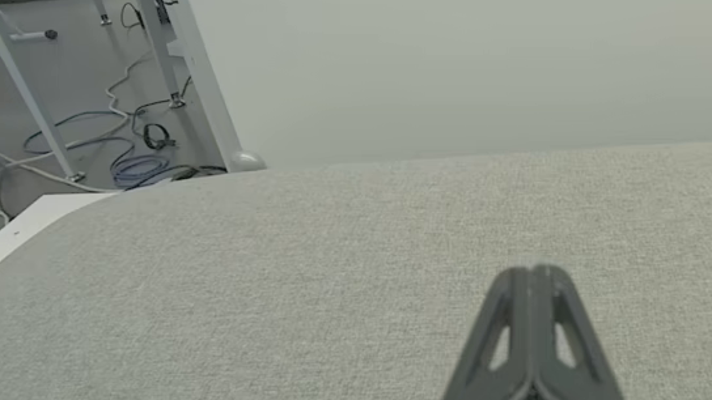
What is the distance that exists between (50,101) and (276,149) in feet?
4.826

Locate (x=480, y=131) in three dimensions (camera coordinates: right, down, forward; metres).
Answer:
(0.143, -0.080, 0.725)

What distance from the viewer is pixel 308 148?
0.815 metres

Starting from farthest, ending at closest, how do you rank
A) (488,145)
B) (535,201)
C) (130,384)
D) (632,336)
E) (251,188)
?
1. (488,145)
2. (251,188)
3. (535,201)
4. (130,384)
5. (632,336)

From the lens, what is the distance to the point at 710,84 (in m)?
0.609

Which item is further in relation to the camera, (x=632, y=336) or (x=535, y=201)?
(x=535, y=201)

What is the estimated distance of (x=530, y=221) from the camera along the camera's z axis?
37.1cm

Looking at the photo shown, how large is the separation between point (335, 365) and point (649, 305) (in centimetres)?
15.4

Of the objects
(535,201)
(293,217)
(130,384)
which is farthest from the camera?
(293,217)

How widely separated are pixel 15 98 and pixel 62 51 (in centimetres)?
42.3

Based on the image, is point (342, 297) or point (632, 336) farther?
point (342, 297)

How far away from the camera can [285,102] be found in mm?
786

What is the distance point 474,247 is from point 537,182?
0.089m

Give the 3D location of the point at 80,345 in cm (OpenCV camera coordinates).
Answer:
(-14.2, 7.8, 37.3)

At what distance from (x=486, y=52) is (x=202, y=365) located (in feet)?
1.525

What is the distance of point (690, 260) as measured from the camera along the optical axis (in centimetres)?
30.5

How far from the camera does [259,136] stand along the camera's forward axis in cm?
82.9

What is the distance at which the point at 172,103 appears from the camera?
1.814 metres

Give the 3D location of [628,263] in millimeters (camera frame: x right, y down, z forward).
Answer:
(143, 33, 315)

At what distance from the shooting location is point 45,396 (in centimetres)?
34.3

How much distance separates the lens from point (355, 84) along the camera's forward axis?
29.28 inches

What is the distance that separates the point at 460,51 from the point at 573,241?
0.384m

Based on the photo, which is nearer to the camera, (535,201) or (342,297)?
(342,297)
